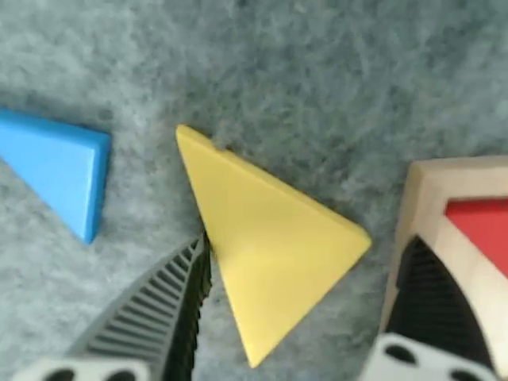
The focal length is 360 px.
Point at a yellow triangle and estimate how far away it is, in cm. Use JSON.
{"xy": [282, 248], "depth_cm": 11.2}
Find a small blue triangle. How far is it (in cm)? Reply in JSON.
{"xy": [59, 158], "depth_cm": 9.6}
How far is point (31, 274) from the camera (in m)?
0.12
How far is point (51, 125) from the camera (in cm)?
9.6
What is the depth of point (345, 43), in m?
0.09
